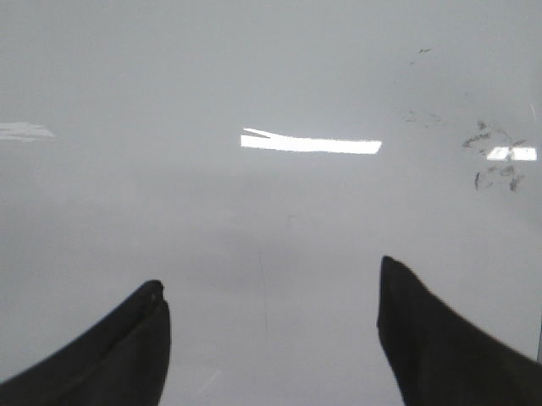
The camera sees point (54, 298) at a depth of 37 cm.
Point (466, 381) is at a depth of 7 cm.
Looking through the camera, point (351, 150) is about 36 cm away.
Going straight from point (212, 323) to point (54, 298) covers 14 cm.
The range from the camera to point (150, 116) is 36 cm.
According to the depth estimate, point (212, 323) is 37 cm from the camera.
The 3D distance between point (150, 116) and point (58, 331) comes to 21 cm.
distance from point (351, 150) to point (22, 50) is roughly 29 cm
